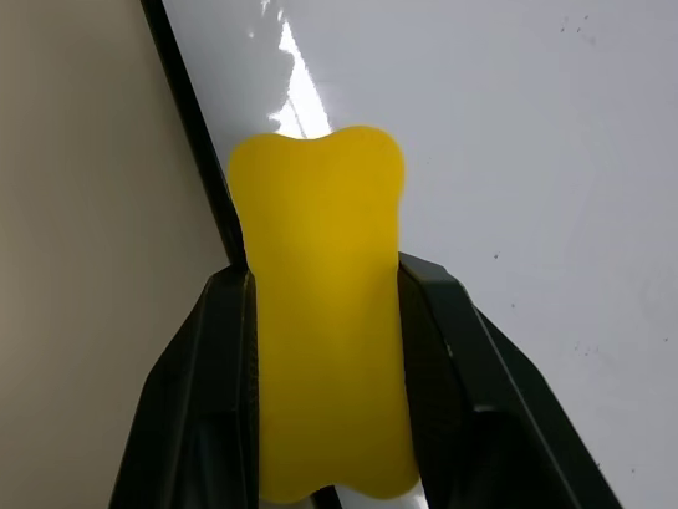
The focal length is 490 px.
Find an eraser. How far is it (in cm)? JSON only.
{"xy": [325, 319], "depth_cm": 8.4}
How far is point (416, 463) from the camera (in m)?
0.078
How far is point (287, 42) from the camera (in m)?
0.118
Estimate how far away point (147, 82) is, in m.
0.116
